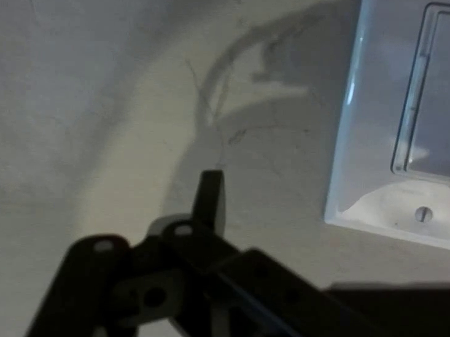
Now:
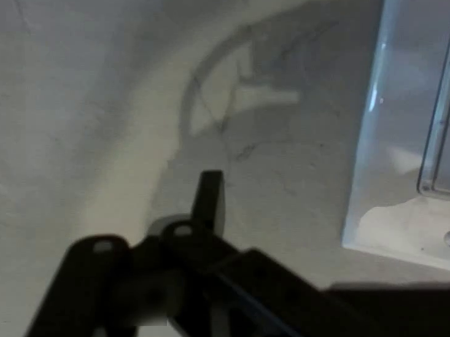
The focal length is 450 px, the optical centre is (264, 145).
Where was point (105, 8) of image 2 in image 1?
[110, 4]
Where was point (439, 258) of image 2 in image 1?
[411, 232]
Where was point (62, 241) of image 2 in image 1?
[66, 221]
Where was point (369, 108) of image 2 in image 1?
[349, 96]
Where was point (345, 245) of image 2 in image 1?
[326, 221]
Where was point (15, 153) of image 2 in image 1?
[25, 137]
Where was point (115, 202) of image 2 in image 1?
[117, 182]
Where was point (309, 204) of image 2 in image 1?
[294, 183]
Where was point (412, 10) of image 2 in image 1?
[386, 7]
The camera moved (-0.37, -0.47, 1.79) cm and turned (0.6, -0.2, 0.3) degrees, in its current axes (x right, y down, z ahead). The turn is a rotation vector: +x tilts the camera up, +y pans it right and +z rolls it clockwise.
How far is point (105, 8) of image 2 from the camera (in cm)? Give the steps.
Match in image 1: (110, 4)
Lens distortion: small
Without the rotation = (110, 4) rotated by (-0.6, 0.2, -0.3) degrees = (112, 10)
Parallax in x = 112 − 105 = 7 px, too small to triangulate
Estimated depth ≈ 17.8 cm
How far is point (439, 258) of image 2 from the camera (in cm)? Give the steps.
Match in image 1: (411, 232)
Lens distortion: small
Without the rotation = (411, 232) rotated by (-0.6, 0.2, -0.3) degrees = (414, 236)
Parallax in x = 414 − 439 = -25 px
Pixels from centre = 414 − 264 = 150 px
Depth = (focal length × move right − pixels from centre × move ahead) / parallax = (450 × (-0.37) − 150 × 1.79) / (-25) = (-166.5 − 268.5) / (-25) = -435 / (-25) = 17.4 cm
